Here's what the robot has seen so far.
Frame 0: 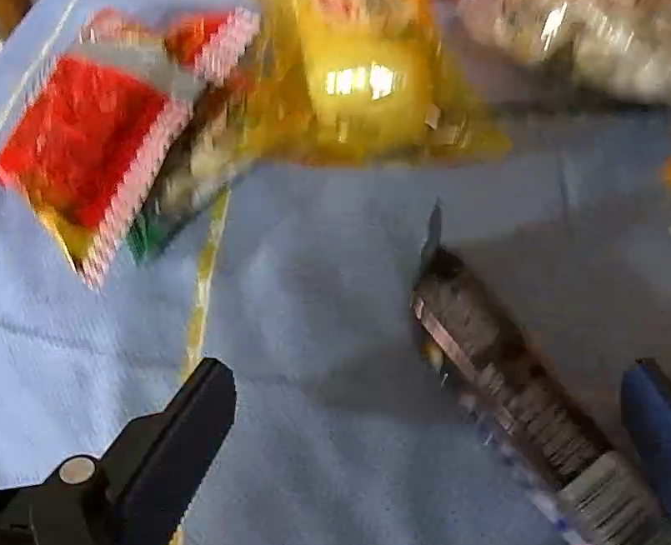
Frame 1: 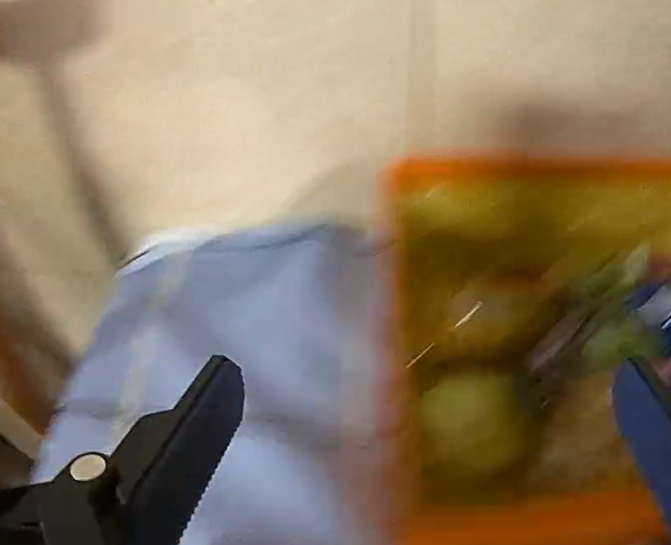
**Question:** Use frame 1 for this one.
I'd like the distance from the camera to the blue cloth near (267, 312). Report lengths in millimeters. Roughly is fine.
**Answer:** 364 mm

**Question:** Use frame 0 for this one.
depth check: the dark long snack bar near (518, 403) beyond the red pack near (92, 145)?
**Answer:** No

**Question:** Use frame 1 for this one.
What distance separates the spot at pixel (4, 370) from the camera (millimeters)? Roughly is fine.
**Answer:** 344 mm

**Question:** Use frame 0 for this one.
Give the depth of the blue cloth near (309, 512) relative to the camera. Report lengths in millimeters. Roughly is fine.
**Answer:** 119 mm

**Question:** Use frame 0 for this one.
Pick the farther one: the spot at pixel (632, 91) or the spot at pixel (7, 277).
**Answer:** The spot at pixel (7, 277)

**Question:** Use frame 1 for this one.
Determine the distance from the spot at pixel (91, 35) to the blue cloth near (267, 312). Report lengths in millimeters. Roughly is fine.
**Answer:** 239 mm

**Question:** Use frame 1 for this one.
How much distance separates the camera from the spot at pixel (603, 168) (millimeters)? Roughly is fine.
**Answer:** 282 mm

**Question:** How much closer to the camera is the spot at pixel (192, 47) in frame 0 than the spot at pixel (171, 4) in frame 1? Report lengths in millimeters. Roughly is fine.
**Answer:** 145 mm

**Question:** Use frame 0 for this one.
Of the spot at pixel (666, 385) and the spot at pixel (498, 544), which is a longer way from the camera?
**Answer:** The spot at pixel (498, 544)

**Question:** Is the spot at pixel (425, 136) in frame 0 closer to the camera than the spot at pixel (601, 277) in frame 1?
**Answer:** Yes

